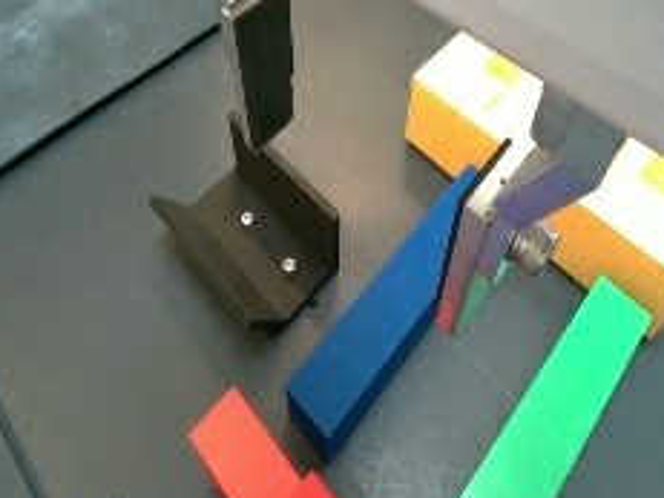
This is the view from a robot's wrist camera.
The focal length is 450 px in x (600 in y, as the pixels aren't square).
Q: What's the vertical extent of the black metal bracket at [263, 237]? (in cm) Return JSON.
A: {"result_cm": 4.7}
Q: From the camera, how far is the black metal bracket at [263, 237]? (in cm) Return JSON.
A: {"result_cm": 36.3}
